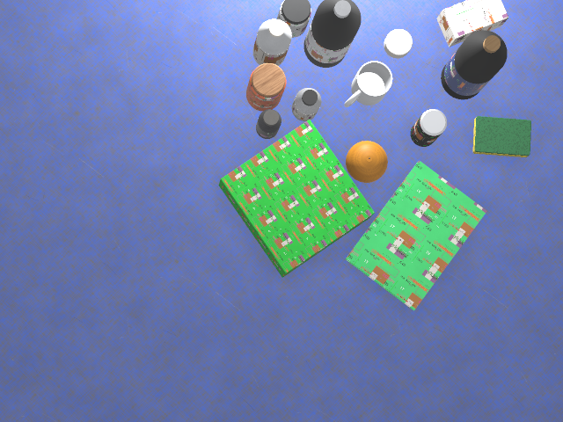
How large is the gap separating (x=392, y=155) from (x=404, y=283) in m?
0.262

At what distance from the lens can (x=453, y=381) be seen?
3.458m

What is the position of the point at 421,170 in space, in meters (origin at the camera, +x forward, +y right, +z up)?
(3.495, 0.281, 0.082)

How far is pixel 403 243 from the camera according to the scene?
136.67 inches

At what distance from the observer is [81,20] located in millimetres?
3498

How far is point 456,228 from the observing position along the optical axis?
11.432 ft

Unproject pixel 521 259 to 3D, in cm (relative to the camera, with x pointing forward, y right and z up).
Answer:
(350.2, 48.1, -9.8)

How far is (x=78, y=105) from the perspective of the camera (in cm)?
347.4

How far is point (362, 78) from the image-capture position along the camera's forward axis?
3523 mm

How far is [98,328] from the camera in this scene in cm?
341.7

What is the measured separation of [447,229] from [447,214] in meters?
0.032

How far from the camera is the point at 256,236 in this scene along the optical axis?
343.5cm

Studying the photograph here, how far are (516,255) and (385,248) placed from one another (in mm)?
268

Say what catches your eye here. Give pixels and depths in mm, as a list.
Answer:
- sponge (501, 136): 3506 mm

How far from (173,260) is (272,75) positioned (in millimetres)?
418
